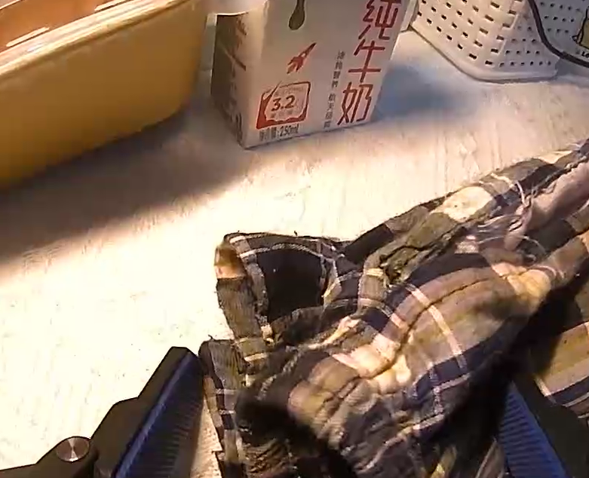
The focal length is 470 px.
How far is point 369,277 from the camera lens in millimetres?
116

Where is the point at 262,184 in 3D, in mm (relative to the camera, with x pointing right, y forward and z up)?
(-12, 173, 20)

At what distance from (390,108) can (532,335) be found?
0.139 meters

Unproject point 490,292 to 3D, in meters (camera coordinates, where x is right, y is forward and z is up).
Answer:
(0.043, 0.095, -0.012)

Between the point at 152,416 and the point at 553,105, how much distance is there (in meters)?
0.291

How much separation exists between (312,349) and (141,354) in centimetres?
5.6

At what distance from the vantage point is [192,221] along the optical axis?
15.7 cm

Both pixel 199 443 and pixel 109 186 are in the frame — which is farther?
pixel 109 186

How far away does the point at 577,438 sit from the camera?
7.1cm

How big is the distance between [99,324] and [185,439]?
43 millimetres

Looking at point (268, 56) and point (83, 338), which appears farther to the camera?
point (268, 56)

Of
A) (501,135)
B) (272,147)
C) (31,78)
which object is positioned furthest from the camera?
(501,135)

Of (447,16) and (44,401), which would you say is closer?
(44,401)

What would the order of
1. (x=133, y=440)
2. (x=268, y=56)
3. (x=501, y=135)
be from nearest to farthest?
(x=133, y=440) → (x=268, y=56) → (x=501, y=135)

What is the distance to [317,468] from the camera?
95mm

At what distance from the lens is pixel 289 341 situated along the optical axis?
0.114 meters

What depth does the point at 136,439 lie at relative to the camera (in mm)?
80

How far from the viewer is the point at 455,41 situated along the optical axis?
0.259 meters

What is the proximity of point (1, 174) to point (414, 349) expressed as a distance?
0.449 ft

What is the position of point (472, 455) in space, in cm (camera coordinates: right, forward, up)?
(4.1, 9.6, -5.2)

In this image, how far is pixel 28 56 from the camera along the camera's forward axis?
0.102 metres

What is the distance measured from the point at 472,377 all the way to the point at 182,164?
12.7 centimetres

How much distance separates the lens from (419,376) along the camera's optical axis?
90 millimetres
